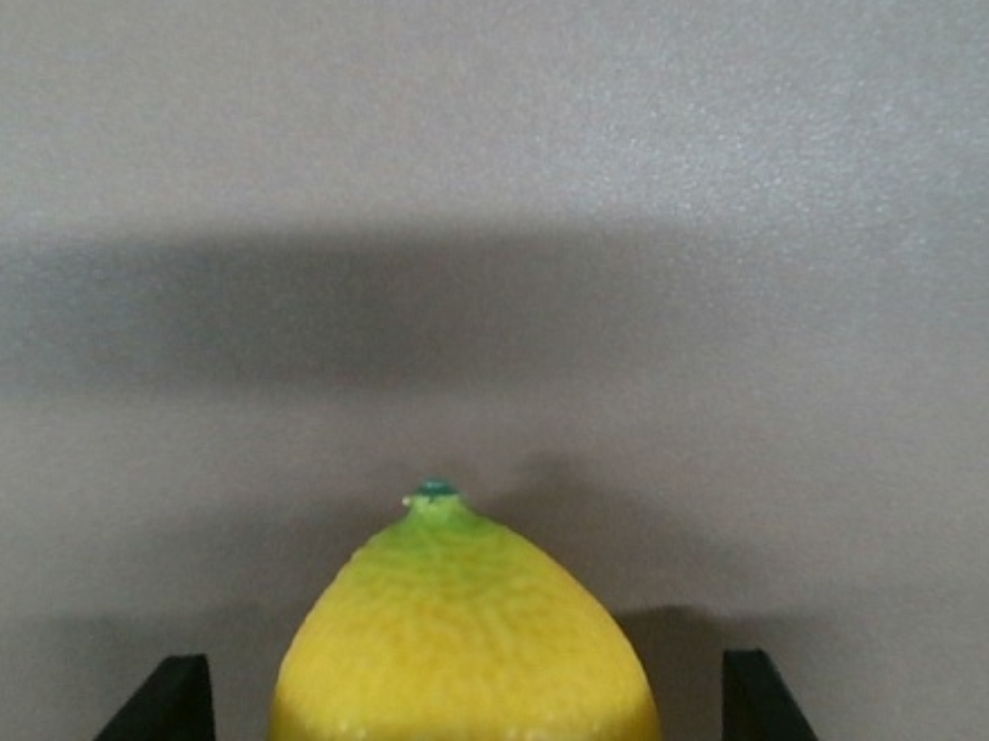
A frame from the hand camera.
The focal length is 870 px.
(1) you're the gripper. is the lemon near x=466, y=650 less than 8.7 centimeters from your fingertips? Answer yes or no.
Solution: Yes.
